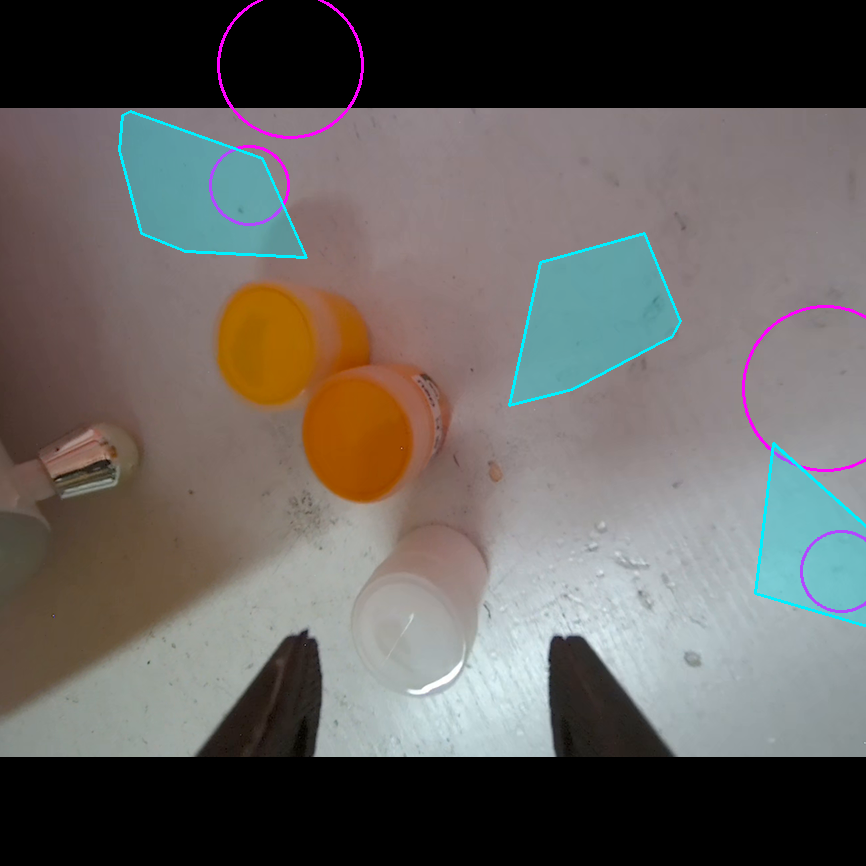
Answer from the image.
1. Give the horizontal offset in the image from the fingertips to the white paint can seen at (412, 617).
0.008 m left
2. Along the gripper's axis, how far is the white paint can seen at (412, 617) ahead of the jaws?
0.022 m
